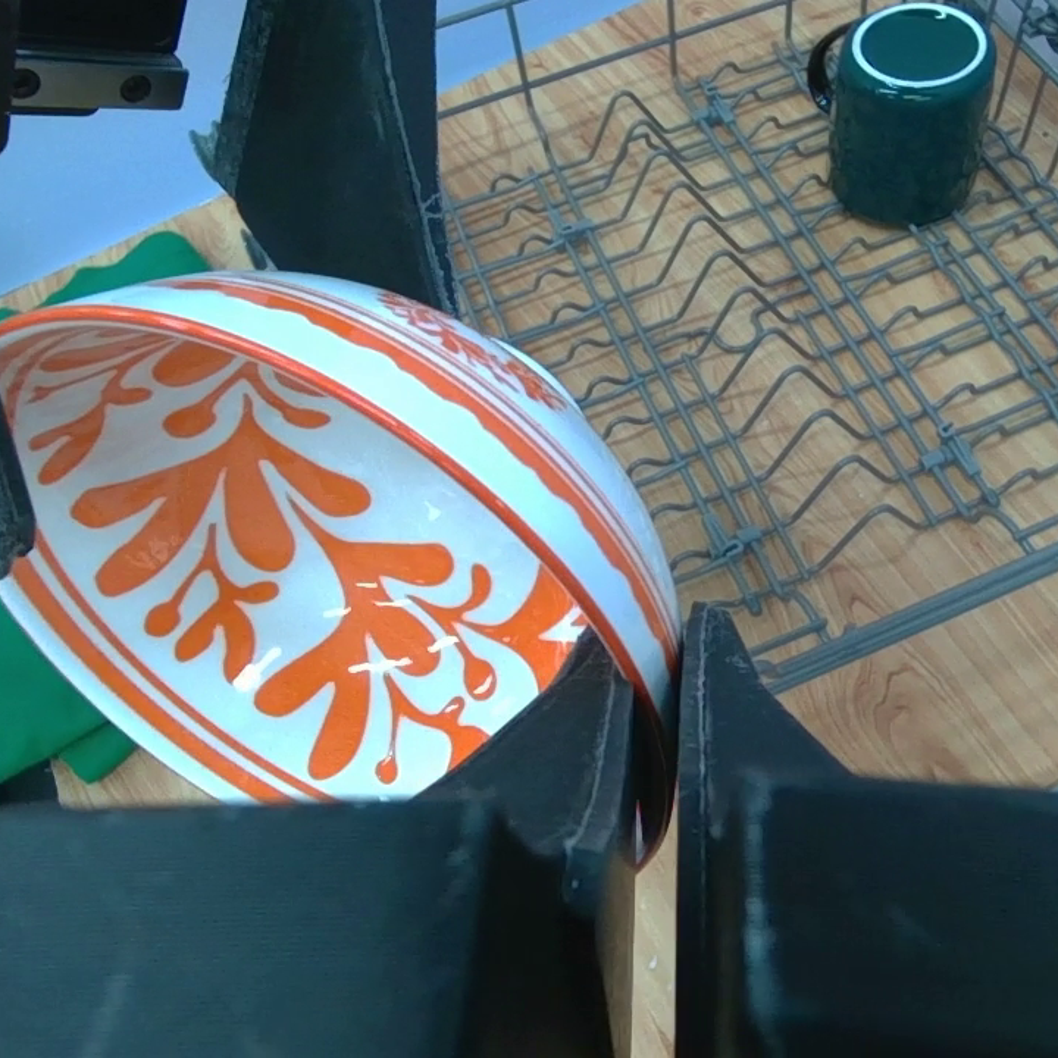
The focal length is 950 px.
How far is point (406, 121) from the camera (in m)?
0.16
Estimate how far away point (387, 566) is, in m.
0.17
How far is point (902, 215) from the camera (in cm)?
55.7
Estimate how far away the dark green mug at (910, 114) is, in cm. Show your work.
True size ≈ 8.6 cm
Endpoints: (830, 132), (989, 98)
Size in the image = sqrt((989 - 830)^2 + (132 - 98)^2) = 163 px
Distance = focal length * true size / size in the image = 950 * 8.6 / 163 = 50.1 cm
